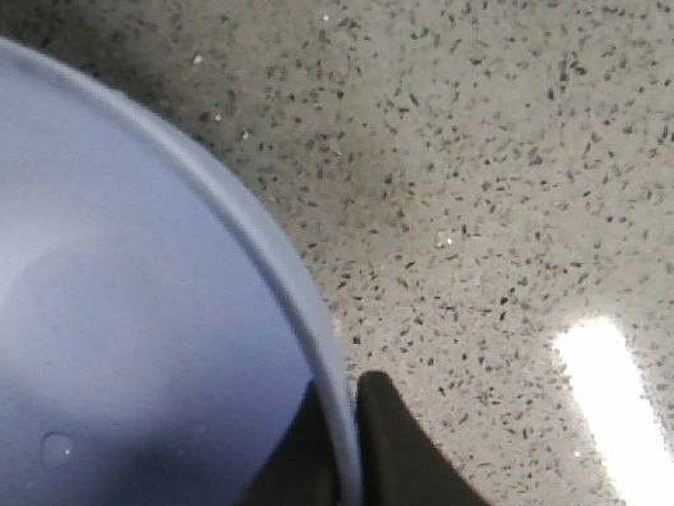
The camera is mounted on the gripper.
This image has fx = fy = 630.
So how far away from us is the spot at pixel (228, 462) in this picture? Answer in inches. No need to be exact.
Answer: 5 in
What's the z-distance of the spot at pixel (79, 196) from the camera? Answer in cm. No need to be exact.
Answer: 13 cm
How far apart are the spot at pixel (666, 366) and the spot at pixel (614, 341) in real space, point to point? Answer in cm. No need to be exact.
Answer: 2 cm
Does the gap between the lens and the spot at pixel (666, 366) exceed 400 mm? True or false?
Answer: False
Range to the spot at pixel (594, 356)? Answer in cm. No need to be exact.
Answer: 18 cm
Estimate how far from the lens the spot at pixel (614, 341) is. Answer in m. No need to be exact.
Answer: 0.18 m
